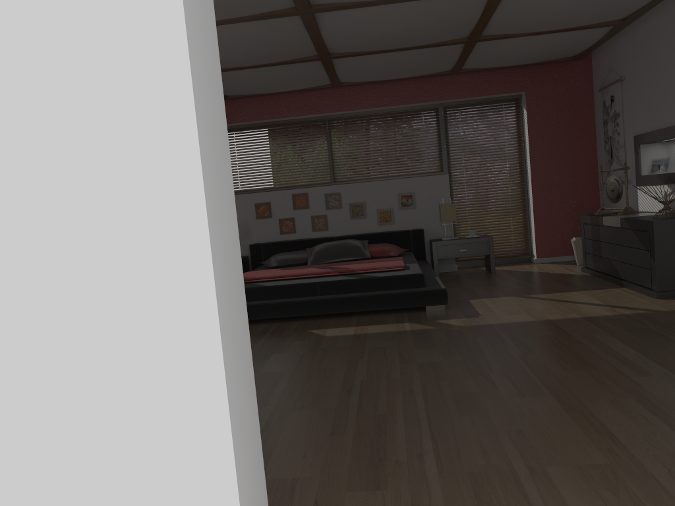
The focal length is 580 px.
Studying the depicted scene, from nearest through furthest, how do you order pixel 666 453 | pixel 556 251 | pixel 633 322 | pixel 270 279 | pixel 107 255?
pixel 107 255 < pixel 666 453 < pixel 633 322 < pixel 270 279 < pixel 556 251

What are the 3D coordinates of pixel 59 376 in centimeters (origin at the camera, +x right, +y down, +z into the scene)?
(-50, 22, 106)

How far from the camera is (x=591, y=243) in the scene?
5.92m

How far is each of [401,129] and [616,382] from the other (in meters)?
5.17

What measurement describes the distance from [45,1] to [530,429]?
2155 mm

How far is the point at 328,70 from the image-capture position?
242 inches

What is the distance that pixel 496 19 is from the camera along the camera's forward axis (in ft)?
15.9

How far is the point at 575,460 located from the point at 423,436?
1.89 feet

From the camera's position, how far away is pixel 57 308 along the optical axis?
3.43 ft

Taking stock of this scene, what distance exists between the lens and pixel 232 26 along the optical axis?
14.4 ft

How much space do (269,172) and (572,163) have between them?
12.4ft

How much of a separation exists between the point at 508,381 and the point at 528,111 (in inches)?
197

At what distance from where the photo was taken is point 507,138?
732 centimetres

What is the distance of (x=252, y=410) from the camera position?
1.20 metres

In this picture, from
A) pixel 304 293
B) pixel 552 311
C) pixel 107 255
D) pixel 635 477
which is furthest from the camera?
pixel 304 293

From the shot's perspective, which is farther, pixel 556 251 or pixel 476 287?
pixel 556 251

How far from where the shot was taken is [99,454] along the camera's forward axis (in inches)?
42.0

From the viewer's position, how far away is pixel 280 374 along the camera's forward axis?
3432 millimetres

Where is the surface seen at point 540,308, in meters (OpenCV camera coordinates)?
(1.60, 0.43, 4.60)

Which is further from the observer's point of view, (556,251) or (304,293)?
(556,251)

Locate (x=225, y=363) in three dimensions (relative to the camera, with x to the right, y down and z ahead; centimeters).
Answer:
(-20, 20, 104)

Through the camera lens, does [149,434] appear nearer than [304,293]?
Yes

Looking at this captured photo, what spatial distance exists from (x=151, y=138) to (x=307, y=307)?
3.98 m
